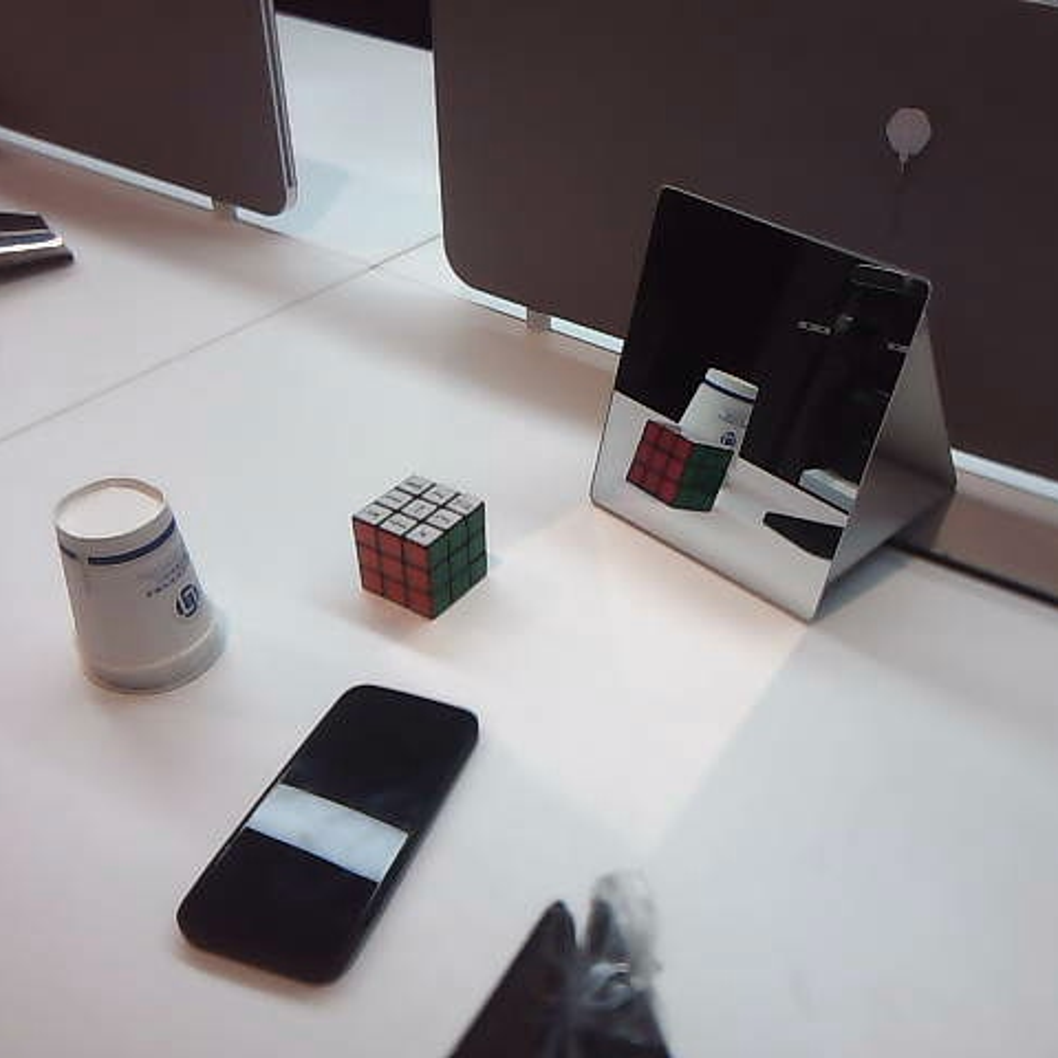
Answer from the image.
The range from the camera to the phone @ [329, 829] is 49 centimeters.
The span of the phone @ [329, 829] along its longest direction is 16 centimeters.
